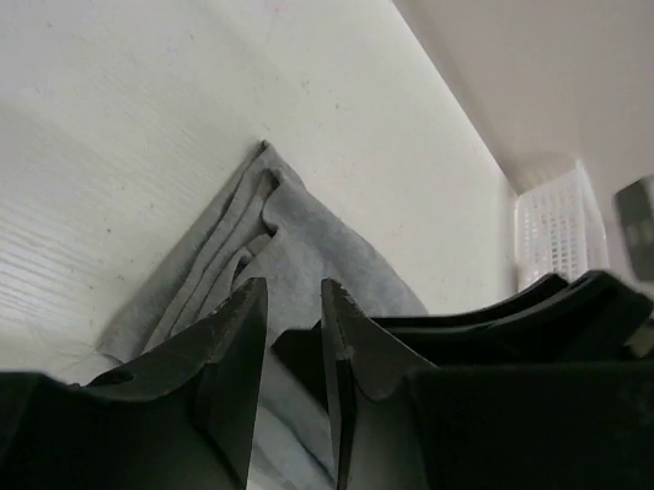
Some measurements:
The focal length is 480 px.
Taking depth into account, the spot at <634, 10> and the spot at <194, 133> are 524 mm apart.
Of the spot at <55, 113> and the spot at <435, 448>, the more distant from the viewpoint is the spot at <55, 113>.
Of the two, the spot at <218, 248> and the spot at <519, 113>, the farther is the spot at <519, 113>.
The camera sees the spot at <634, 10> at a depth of 533 mm.
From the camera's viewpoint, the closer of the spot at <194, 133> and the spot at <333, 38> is the spot at <194, 133>.
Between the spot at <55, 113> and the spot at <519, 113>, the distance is 645 mm.
